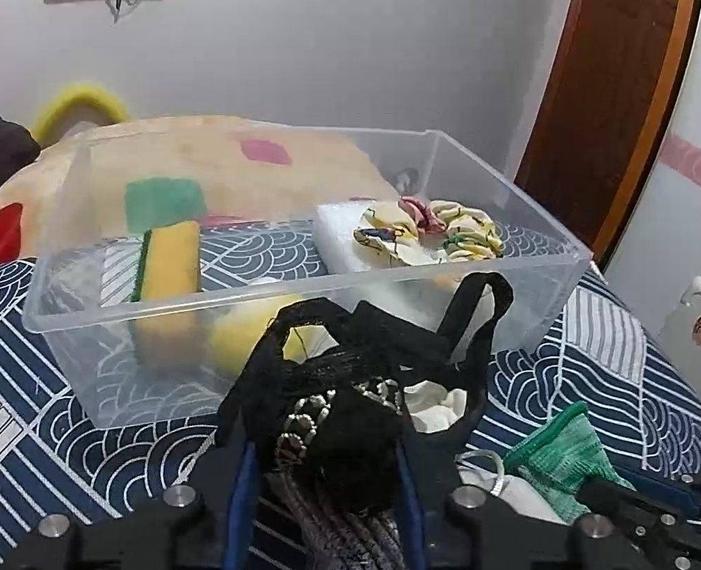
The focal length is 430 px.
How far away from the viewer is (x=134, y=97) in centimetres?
122.8

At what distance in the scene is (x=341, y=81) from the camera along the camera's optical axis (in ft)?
5.13

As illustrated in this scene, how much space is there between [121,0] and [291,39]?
628 millimetres

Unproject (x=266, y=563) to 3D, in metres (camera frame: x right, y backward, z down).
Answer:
(-0.030, -0.133, 0.103)

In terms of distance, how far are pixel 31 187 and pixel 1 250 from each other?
0.10m

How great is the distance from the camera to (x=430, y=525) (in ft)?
0.23

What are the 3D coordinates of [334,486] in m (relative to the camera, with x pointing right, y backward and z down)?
(-0.004, -0.107, 0.055)

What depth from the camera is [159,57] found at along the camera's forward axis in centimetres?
118.7

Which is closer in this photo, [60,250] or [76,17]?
[60,250]

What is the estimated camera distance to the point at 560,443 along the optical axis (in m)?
0.17

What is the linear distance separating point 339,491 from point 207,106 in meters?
1.54

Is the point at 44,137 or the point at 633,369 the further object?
the point at 44,137

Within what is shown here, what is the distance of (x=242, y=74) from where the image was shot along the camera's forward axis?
1.37 m

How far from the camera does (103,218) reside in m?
0.24

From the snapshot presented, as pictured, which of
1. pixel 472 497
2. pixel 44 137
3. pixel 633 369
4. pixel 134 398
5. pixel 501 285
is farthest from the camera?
pixel 44 137

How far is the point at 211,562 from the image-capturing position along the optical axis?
6.1 cm

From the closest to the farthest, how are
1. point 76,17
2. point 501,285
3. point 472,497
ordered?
point 472,497 → point 501,285 → point 76,17

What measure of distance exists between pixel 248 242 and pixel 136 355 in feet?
0.51

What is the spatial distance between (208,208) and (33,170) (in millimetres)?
435

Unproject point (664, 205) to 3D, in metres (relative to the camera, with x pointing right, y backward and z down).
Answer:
(0.944, -1.015, -0.250)

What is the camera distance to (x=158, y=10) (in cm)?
108.5

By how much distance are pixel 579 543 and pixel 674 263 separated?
130.6 cm

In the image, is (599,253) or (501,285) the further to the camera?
(599,253)
